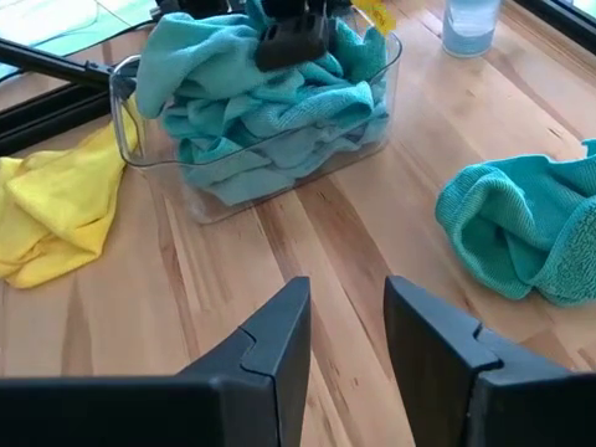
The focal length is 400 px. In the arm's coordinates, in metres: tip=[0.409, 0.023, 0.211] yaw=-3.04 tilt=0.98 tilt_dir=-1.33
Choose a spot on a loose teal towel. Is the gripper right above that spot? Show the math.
Loose teal towel: at (555, 236)
Where the gripper would land: (391, 423)
Error right in the picture: about 0.129 m
Error up in the picture: about 0.108 m
Picture right, in the arm's axes = (cos(yaw), sin(yaw)) = (cos(-3.04), sin(-3.04)) = (-0.995, -0.101)
Picture up, in the arm's axes = (-sin(yaw), cos(yaw)) = (0.101, -0.995)
Move = error right * picture right + error up * picture up = 0.129 * (-0.995, -0.101) + 0.108 * (0.101, -0.995) = (-0.117, -0.120) m
New position = tip + move = (0.409, 0.023) + (-0.117, -0.120) = (0.292, -0.097) m
Distance to move = sqrt((-0.117)^2 + (-0.120)^2) = 0.168 m
Lined up (within 0.02 m)? 0.168 >= 0.02, so no
